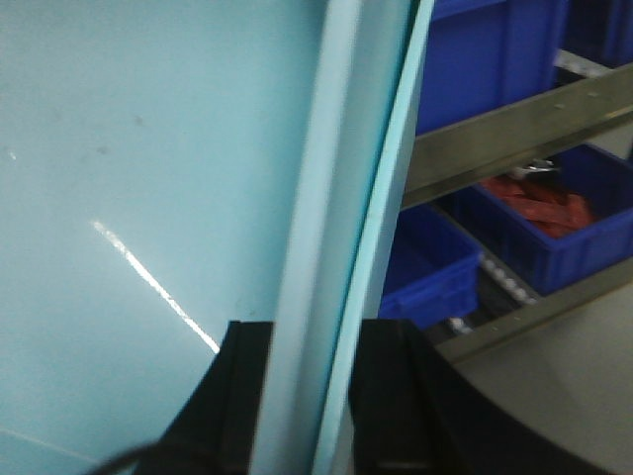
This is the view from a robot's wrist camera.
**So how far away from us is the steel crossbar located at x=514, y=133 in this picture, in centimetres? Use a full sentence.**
The depth of the steel crossbar located at x=514, y=133 is 62.5 centimeters.

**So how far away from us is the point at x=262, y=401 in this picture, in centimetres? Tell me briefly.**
The depth of the point at x=262, y=401 is 8.3 centimeters.

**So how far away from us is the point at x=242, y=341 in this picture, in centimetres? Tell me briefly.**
The depth of the point at x=242, y=341 is 10.1 centimeters.

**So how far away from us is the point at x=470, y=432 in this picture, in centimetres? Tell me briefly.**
The depth of the point at x=470, y=432 is 7.0 centimeters.

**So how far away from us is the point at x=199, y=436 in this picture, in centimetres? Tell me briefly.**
The depth of the point at x=199, y=436 is 7.6 centimeters.

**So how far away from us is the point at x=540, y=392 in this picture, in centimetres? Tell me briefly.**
The depth of the point at x=540, y=392 is 121.3 centimeters.

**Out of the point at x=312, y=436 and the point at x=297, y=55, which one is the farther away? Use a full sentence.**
Comparing the point at x=297, y=55 and the point at x=312, y=436, the more distant object is the point at x=297, y=55.

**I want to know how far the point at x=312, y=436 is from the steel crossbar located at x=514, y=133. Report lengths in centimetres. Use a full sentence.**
As the crow flies, the point at x=312, y=436 to the steel crossbar located at x=514, y=133 is 60.8 centimeters.

